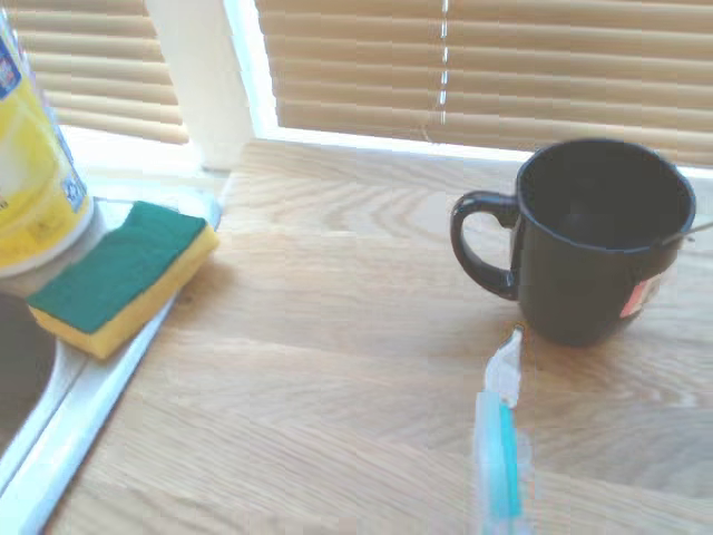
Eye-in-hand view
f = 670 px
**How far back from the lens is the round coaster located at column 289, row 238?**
I don't see the round coaster anywhere in the frame.

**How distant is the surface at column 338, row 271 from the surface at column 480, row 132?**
21.0 cm

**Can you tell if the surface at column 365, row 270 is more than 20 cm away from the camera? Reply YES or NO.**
YES

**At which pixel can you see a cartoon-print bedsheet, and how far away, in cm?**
I don't see any cartoon-print bedsheet in this image.

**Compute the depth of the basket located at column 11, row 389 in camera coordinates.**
I can't find the basket in this picture.

